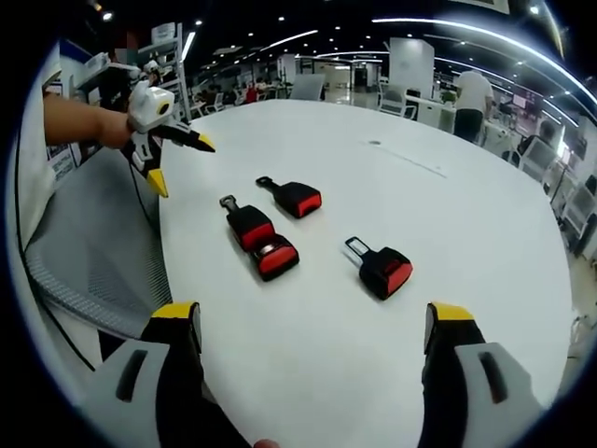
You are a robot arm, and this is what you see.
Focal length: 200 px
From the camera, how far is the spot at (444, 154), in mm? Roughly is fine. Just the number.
557

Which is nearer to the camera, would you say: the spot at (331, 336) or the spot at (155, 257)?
spot at (331, 336)

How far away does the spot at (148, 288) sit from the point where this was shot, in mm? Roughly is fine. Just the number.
208

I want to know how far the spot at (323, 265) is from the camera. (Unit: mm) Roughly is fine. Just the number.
244

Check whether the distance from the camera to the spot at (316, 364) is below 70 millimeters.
no

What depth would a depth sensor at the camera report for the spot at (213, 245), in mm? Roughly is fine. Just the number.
277

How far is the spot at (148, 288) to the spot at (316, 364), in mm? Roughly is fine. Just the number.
244

